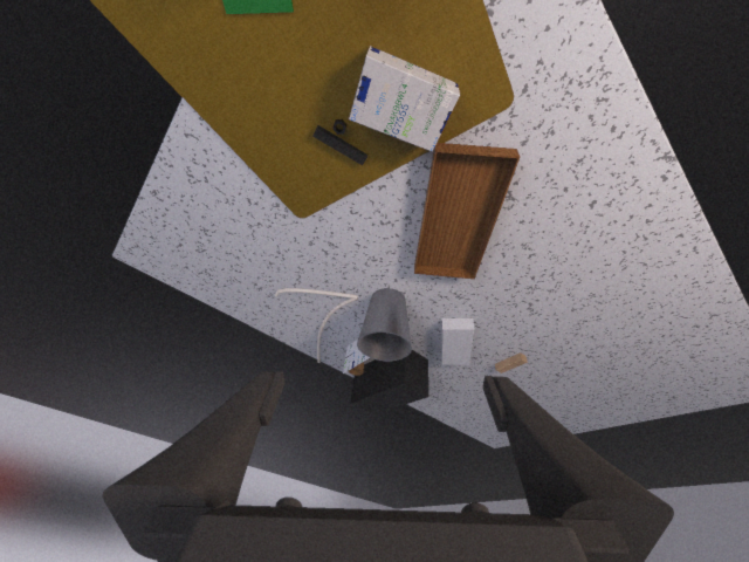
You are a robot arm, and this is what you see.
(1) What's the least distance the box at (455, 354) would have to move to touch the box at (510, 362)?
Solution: 6.3 centimeters.
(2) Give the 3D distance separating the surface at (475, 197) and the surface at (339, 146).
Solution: 17.1 centimeters.
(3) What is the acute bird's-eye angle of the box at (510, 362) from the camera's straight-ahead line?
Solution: 30°.
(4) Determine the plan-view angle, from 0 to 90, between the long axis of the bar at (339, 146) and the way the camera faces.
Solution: 65°.
